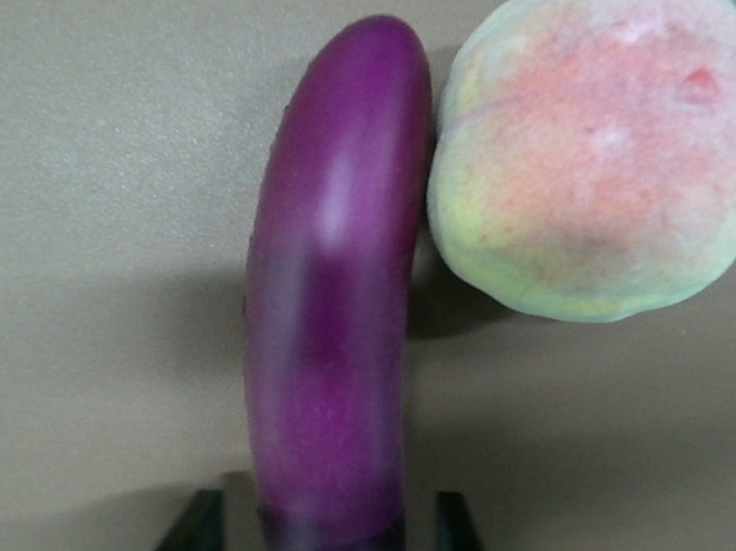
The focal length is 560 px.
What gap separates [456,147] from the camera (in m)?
0.123

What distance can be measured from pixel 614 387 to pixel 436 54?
11.5cm

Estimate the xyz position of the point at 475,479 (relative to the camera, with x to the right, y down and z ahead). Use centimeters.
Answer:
(3.4, 6.4, 17.3)

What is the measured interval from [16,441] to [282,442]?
0.270ft

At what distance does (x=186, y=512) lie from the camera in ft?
0.457

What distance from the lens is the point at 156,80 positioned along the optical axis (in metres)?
0.151

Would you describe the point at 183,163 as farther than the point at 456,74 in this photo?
Yes

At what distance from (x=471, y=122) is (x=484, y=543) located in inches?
5.13

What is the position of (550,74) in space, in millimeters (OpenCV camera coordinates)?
(34, -37, 107)

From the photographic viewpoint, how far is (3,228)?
0.490 feet

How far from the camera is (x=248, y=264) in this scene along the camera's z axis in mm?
136

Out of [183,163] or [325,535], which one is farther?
[183,163]

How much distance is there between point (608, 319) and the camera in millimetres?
121

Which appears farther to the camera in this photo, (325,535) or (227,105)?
(227,105)

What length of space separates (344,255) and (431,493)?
0.292 feet

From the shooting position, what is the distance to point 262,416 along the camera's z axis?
13.3cm

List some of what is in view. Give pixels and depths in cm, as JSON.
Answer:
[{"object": "eggplant", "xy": [333, 316], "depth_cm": 12.5}, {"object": "tan fruit", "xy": [607, 142], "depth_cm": 10.3}]

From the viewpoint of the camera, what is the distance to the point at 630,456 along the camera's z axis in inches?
7.03
